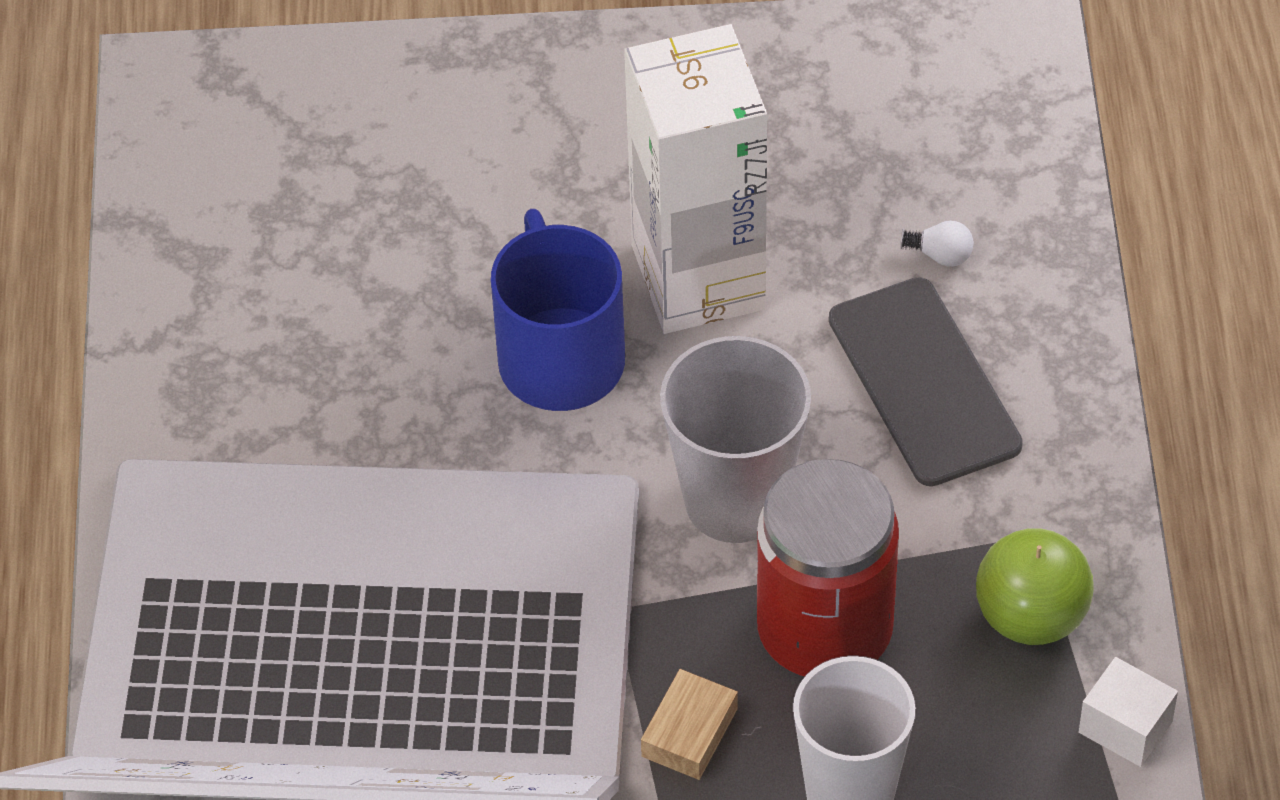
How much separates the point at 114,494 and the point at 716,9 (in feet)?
1.79

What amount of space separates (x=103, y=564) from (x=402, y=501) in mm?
184

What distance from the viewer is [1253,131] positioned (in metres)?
3.55

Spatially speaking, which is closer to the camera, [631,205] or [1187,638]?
[631,205]

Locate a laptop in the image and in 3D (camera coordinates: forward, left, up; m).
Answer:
(355, 635), at (2.244, 0.169, -0.140)

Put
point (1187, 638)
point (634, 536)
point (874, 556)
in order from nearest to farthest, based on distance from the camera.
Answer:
point (874, 556) → point (634, 536) → point (1187, 638)

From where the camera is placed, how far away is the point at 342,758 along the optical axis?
219.5 cm

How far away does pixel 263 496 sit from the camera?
2304mm

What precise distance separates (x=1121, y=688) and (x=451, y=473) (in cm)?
43.1

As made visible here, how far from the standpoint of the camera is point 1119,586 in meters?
2.27

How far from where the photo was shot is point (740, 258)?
234.3 cm

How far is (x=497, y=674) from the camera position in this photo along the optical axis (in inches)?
87.59

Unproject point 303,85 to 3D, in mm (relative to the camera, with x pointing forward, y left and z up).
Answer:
(2512, 223, 209)

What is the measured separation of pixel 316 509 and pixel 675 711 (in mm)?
264

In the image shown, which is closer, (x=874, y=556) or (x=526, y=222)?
(x=874, y=556)

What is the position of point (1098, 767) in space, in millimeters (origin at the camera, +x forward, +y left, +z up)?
(2193, -266, -213)

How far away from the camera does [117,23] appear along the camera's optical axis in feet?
12.01

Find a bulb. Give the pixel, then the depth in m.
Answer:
(941, 242), 2.391 m

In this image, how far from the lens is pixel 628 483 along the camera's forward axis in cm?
230.4
